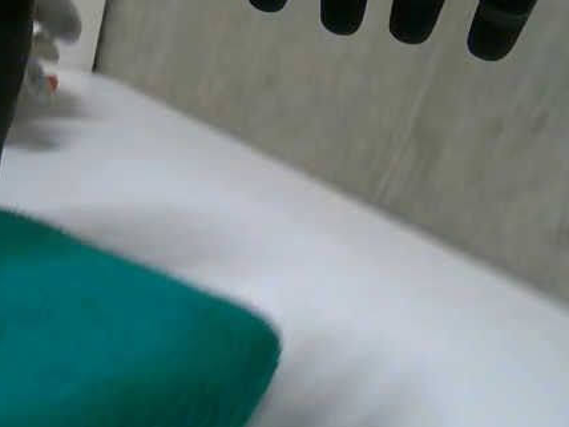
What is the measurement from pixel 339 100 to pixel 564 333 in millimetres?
375

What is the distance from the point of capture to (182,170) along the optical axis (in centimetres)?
58.4

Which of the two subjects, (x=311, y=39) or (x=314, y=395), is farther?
(x=311, y=39)

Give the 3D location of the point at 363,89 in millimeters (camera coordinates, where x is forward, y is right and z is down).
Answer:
(678, 100, -157)

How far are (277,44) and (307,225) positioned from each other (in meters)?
0.32

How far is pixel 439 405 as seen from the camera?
12.64 inches

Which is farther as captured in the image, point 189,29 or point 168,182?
point 189,29

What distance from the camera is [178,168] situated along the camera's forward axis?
0.58 m

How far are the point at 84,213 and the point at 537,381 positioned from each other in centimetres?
36.8

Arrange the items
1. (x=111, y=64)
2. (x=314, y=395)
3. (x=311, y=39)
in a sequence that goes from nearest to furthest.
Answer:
(x=314, y=395), (x=311, y=39), (x=111, y=64)

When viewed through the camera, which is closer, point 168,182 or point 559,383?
point 559,383

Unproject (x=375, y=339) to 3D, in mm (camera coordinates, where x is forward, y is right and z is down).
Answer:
(370, 63, 88)

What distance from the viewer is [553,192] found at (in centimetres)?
58.2

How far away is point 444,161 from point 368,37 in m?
0.18

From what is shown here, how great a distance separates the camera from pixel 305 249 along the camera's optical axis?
482 millimetres

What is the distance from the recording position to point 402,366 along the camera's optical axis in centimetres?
34.7

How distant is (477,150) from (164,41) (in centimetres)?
51.7

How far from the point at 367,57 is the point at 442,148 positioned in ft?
0.48

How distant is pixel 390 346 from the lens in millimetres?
367

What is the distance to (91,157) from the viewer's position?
0.53 metres

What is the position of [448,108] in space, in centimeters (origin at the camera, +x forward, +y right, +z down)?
(62.8, 19.1, -12.3)

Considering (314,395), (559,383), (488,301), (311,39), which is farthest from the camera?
(311,39)

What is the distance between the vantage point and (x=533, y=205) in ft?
1.95
